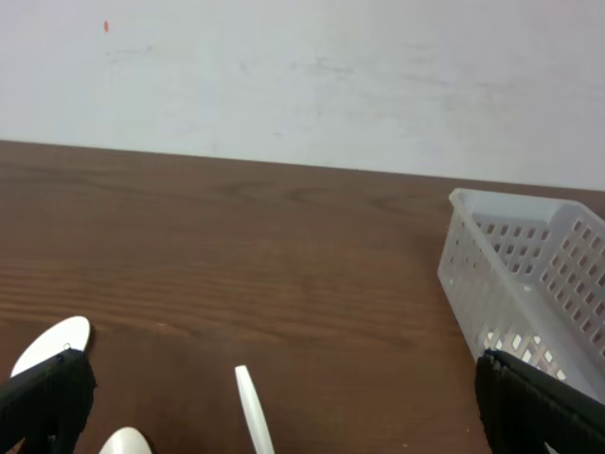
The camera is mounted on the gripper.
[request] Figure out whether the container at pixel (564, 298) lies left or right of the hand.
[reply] right
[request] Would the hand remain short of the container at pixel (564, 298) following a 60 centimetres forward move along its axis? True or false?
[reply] false
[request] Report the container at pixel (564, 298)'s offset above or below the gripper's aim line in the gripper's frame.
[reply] 14.6 centimetres down
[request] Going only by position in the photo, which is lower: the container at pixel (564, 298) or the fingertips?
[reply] the fingertips
